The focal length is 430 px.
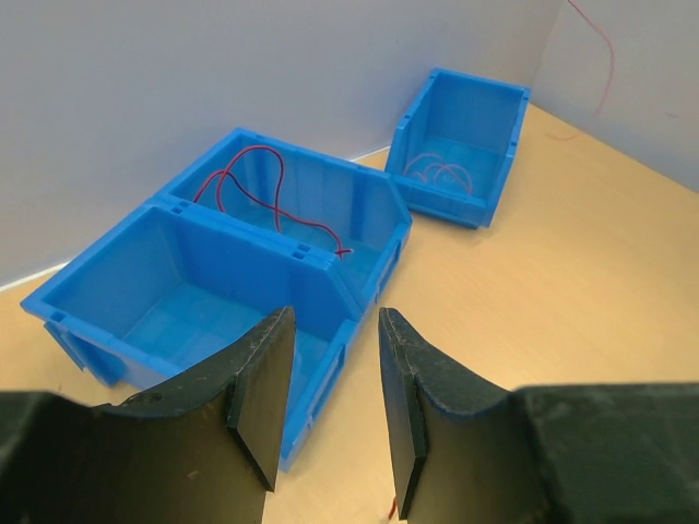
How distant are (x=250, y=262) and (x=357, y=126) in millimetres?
339

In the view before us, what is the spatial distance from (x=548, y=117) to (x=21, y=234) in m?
0.858

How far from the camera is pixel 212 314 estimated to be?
1.537ft

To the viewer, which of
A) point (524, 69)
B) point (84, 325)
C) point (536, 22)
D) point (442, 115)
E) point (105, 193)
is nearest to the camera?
point (84, 325)

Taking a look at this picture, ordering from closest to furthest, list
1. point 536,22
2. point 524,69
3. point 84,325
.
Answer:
point 84,325, point 536,22, point 524,69

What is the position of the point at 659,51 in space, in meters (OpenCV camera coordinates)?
(0.482, -0.340, 0.665)

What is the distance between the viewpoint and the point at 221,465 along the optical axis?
6.9cm

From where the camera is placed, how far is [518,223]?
0.602m

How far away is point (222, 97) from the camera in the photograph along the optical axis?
1.636 ft

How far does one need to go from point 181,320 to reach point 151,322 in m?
0.031

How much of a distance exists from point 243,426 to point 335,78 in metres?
0.571

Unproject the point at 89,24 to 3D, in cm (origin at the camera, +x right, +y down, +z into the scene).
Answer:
(-23.7, -21.9, 38.0)

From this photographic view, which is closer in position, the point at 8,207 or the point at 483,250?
the point at 8,207

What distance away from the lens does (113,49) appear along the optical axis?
1.321 feet

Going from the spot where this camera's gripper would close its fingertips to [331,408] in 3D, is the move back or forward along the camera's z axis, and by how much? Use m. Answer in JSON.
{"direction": "forward", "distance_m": 0.259}

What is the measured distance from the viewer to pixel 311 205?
1.790 feet

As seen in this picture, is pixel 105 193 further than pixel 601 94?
No

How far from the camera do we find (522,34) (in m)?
0.748

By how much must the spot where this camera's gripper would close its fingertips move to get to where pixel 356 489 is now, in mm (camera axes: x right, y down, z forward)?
(9, 172, 211)

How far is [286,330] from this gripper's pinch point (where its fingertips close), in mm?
22

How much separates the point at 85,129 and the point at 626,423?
51.9cm

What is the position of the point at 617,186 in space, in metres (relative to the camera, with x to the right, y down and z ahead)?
(0.424, -0.131, 0.677)

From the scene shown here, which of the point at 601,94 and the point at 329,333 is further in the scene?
the point at 601,94

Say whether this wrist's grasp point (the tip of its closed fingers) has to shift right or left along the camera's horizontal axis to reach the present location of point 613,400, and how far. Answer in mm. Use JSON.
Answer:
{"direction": "right", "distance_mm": 26}

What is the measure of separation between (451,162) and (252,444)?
0.658 metres

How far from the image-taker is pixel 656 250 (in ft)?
1.903

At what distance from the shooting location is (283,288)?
423 millimetres
